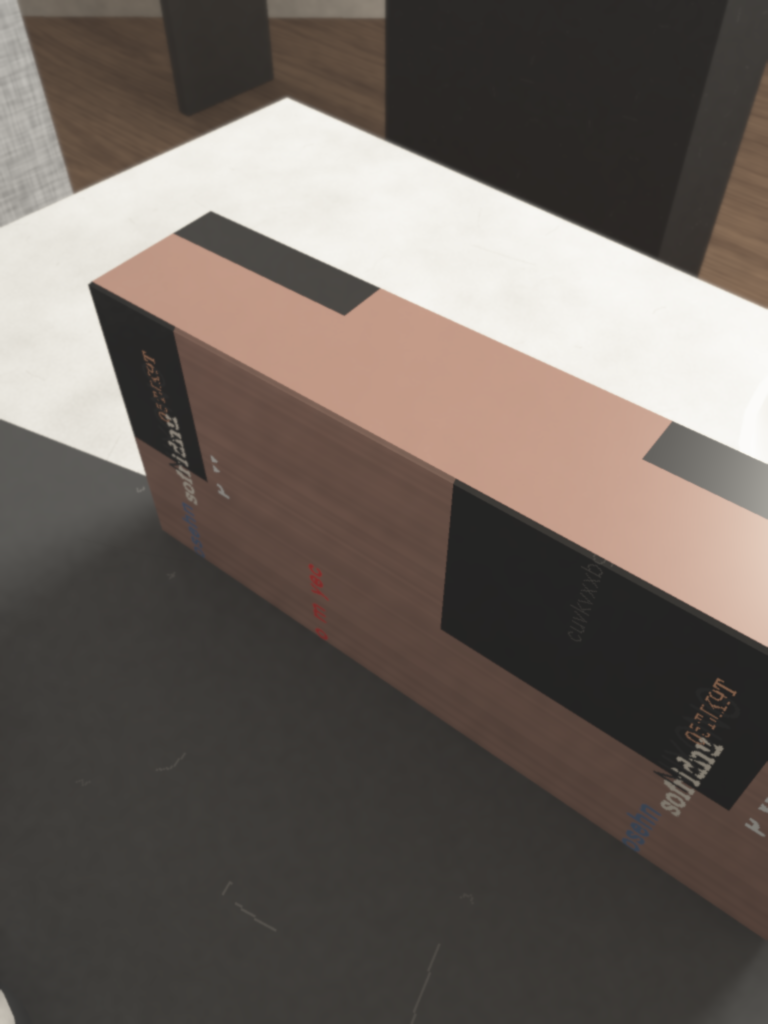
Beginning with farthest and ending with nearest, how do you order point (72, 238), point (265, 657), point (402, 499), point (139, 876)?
point (72, 238) → point (265, 657) → point (139, 876) → point (402, 499)

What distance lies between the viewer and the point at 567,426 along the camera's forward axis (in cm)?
16.3

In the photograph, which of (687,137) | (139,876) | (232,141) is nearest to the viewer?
(139,876)

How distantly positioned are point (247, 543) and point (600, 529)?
0.107 m

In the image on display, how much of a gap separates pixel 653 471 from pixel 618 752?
59 mm

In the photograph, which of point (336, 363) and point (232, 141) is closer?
point (336, 363)

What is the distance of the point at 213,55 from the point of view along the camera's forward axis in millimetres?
2084

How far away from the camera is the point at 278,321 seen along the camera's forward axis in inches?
7.22

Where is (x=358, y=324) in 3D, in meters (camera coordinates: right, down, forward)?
(-0.005, -0.039, 0.183)

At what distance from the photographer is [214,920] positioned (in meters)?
0.188

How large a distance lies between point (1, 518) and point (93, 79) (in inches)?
93.84

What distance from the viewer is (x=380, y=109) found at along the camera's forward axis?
2.151m

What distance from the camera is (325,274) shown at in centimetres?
19.5

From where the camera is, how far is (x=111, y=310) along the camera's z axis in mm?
194

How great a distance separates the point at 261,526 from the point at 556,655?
0.082m

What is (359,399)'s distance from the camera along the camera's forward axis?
0.168 m

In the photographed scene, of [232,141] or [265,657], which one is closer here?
[265,657]

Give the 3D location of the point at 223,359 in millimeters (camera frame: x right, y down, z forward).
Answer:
(-33, -31, 177)

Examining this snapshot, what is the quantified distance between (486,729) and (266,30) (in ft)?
7.676

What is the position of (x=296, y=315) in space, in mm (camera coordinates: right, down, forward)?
(-19, -42, 185)

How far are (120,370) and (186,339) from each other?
0.036 metres

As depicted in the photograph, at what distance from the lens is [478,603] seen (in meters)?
0.174

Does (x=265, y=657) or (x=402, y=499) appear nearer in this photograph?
(x=402, y=499)
